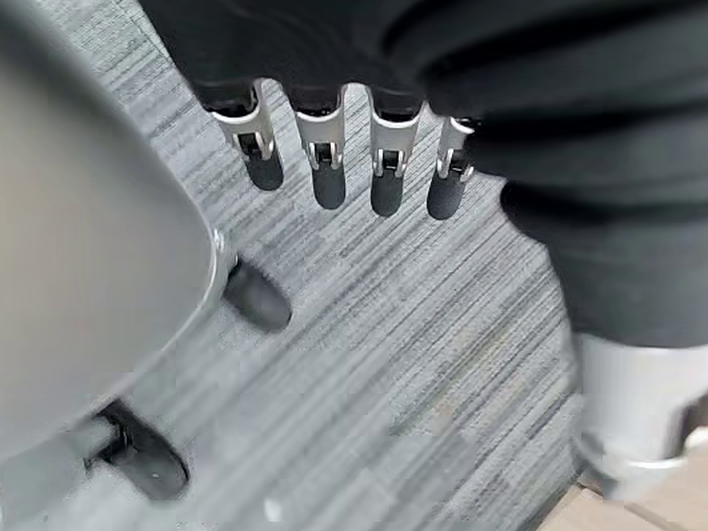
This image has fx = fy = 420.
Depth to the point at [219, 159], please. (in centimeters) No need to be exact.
61
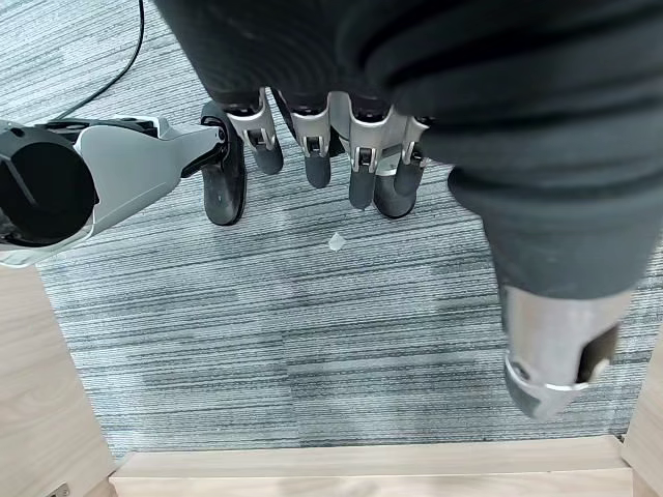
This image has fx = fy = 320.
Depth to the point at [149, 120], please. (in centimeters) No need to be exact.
35
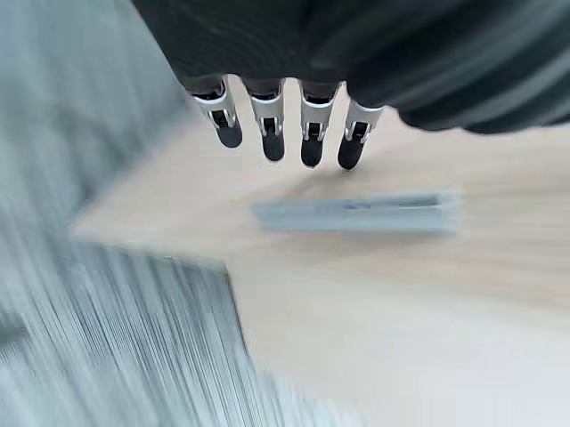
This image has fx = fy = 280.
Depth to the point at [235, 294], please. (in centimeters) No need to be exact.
80
